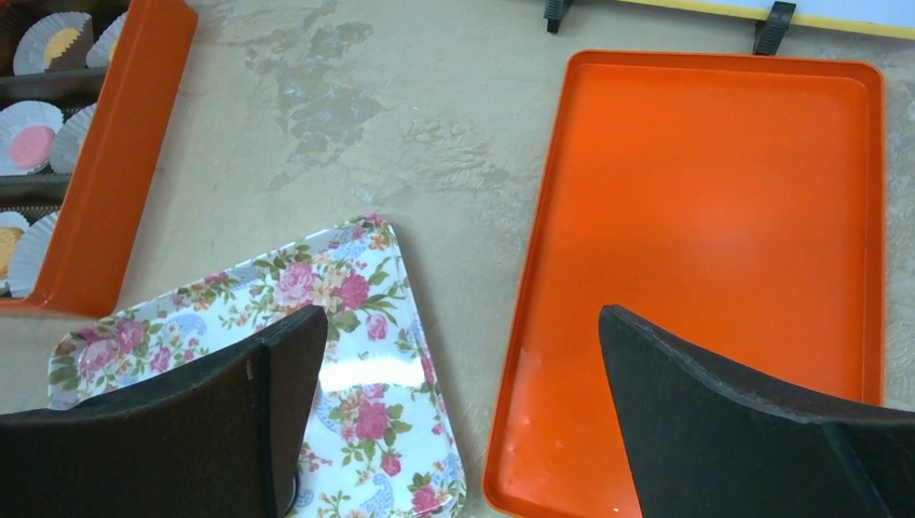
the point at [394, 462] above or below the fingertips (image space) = below
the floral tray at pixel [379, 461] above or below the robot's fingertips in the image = below
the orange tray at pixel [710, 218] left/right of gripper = right
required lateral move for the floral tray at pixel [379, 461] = left
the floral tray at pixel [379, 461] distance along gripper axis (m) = 0.008
